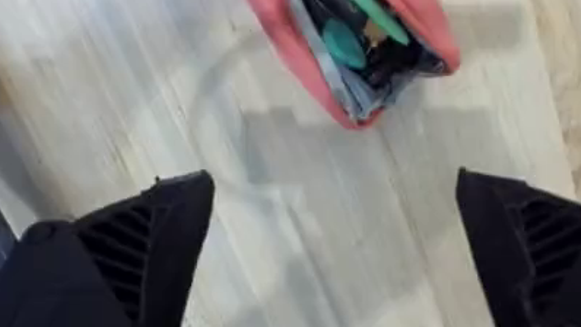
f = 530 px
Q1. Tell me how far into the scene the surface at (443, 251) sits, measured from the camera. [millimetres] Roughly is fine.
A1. 443 mm

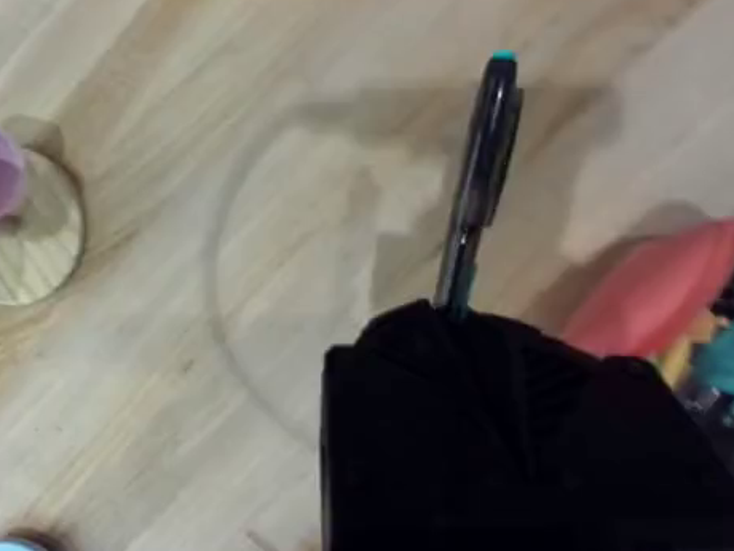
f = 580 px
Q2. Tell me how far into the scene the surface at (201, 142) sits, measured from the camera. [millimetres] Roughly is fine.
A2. 341 mm

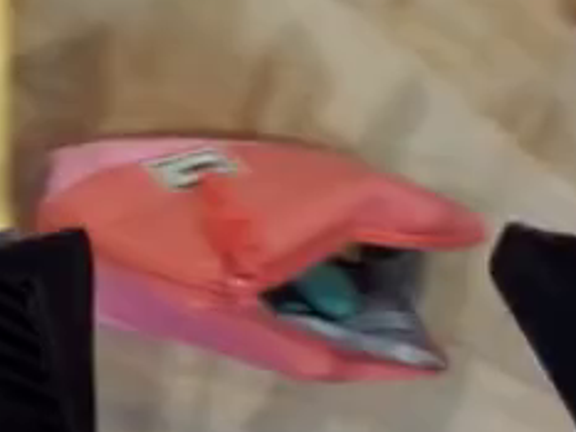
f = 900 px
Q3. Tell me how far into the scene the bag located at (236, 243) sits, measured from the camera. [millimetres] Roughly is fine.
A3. 345 mm

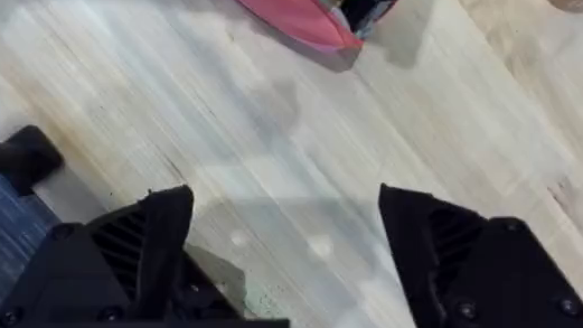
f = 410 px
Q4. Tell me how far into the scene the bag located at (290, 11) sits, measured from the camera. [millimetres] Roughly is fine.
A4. 345 mm

